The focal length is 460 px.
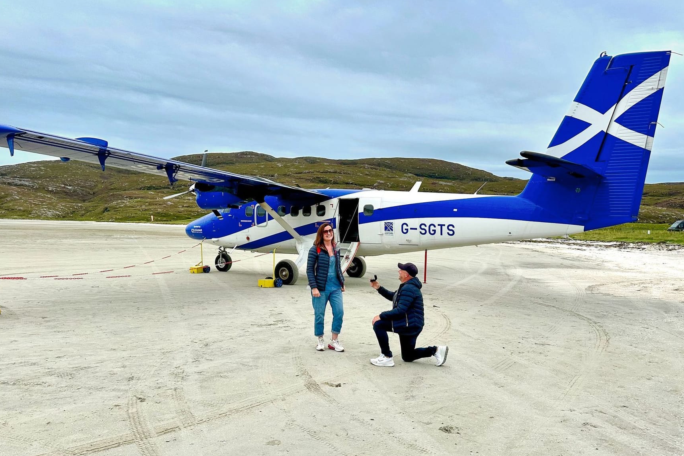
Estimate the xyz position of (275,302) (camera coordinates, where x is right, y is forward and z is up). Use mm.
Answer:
(-1753, 12025, -1952)

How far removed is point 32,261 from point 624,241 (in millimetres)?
40732

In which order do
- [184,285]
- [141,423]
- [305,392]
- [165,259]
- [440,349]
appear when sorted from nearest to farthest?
1. [141,423]
2. [305,392]
3. [440,349]
4. [184,285]
5. [165,259]

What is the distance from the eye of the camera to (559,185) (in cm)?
1230

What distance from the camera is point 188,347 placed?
7606 mm

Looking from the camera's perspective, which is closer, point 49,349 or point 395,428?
point 395,428

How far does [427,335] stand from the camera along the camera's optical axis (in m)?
8.77

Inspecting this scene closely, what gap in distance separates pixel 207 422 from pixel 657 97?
40.0 feet

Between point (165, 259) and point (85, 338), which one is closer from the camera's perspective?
point (85, 338)

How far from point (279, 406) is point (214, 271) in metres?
14.5

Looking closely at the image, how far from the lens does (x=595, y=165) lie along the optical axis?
38.9ft

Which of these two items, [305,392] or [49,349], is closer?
[305,392]

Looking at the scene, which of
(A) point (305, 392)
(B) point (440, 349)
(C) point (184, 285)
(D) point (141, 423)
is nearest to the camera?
(D) point (141, 423)

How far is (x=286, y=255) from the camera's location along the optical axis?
25.8m

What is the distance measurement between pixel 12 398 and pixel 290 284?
33.6 feet

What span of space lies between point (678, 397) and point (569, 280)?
1169 cm

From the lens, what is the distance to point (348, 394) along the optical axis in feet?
18.9

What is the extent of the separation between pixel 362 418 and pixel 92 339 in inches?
216

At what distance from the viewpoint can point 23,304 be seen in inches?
426

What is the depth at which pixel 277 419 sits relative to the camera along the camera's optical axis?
4.97 metres

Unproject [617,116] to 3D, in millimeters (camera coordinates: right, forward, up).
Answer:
(6875, 11628, 2784)

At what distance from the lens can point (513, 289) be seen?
1490 centimetres

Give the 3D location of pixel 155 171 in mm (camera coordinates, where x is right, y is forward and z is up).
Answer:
(-5524, 13354, 1670)
